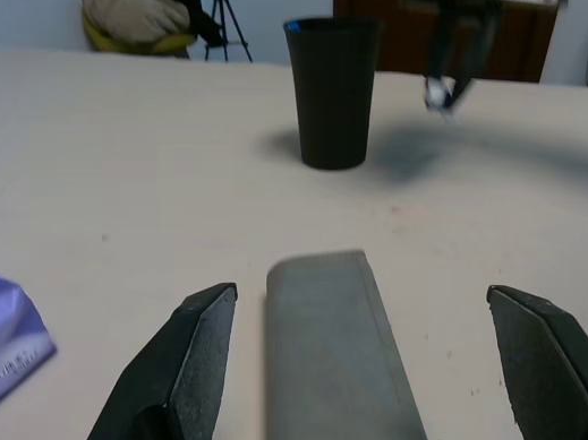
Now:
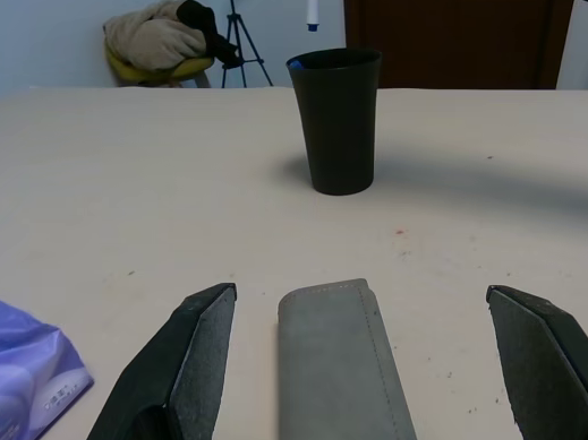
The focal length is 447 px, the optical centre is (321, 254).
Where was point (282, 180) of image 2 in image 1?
[271, 154]
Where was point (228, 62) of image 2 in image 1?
[211, 42]
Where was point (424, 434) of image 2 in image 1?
[424, 415]
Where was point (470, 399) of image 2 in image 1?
[472, 380]
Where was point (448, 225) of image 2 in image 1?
[444, 205]
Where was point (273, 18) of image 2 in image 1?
[260, 1]
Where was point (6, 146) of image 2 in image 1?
out of view
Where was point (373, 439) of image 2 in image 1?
[375, 417]
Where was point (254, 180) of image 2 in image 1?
[240, 151]
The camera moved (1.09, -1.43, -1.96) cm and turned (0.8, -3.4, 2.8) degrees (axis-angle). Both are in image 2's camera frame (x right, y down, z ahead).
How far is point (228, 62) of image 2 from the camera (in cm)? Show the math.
Same point in image 1: (211, 42)
Lens distortion: small
Corrected for the turn = (211, 42) rotated by (-0.8, 3.4, -2.8) degrees = (230, 57)
Shift in y = 57 − 62 = -5 px, too small to triangulate
Depth ≈ 165.3 cm
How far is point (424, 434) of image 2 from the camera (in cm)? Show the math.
Same point in image 1: (424, 415)
Lens distortion: small
Corrected for the turn = (424, 415) rotated by (-0.8, 3.4, -2.8) degrees = (461, 419)
Shift in x = 461 − 424 = 37 px
Pixels from centre = 461 − 321 = 140 px
Depth = (focal length × move right − pixels from centre × move ahead) / shift = (447 × 1.09 − 140 × (-1.96)) / 37 = (487.23 − (-274.4)) / 37 = 761.63 / 37 = 20.6 cm
